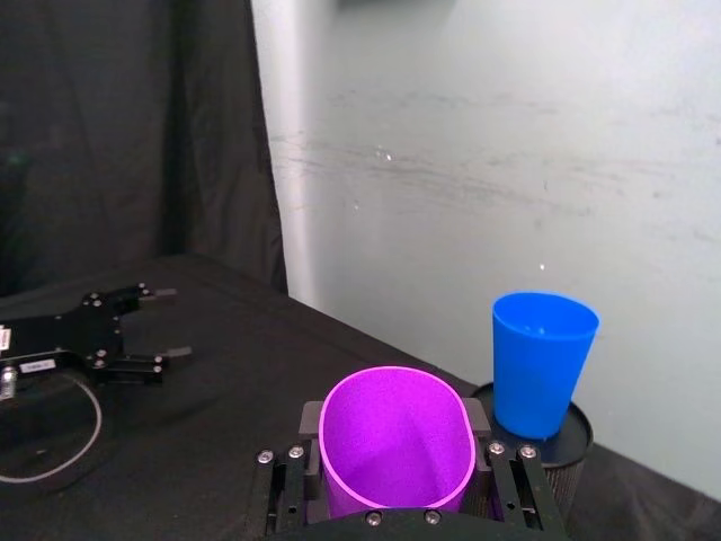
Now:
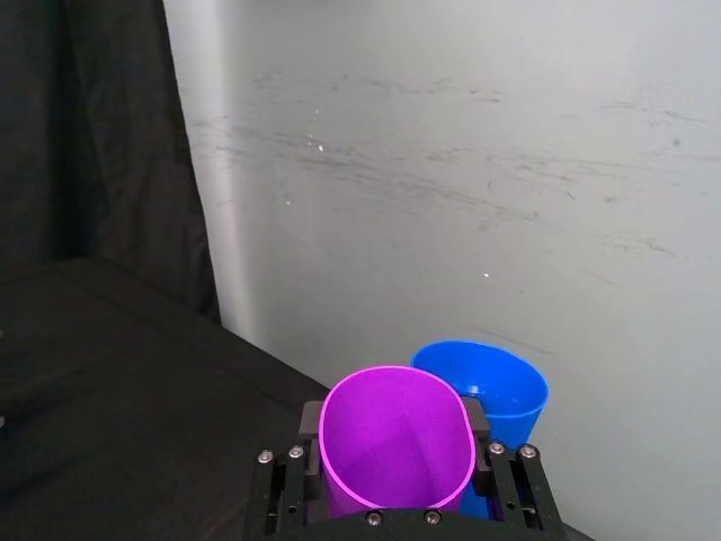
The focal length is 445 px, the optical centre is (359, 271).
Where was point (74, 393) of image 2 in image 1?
[204, 354]
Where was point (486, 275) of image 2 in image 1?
[541, 266]
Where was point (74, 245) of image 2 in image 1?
[176, 243]
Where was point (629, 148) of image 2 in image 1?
[674, 149]
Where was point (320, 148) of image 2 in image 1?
[388, 157]
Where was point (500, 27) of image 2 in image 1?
[556, 48]
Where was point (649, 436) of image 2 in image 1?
[699, 413]
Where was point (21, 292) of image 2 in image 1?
[141, 280]
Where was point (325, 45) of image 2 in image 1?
[395, 67]
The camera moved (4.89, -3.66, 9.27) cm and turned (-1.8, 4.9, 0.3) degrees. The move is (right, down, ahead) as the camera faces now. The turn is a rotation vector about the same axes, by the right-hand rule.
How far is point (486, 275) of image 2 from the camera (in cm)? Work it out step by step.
Match in image 1: (541, 266)
Lens distortion: small
With the camera's turn undone = (541, 266) rotated by (1.8, -4.9, -0.3) degrees = (498, 252)
Disparity in y = 252 - 275 = -23 px
Pixels from centre = 252 - 271 = -19 px
Depth = (focal length * move down - pixels from centre * move ahead) / disparity = (445 * (-3.66) - (-19) * 9.27) / (-23) = (-1628.7 - (-176.13)) / (-23) = -1452.57 / (-23) = 63.2 cm
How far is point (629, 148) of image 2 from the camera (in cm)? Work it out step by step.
Match in image 1: (674, 149)
Lens distortion: small
With the camera's turn undone = (674, 149) rotated by (1.8, -4.9, -0.3) degrees = (622, 139)
Disparity in y = 139 - 148 = -9 px, too small to triangulate
Estimated depth ≈ 48.1 cm
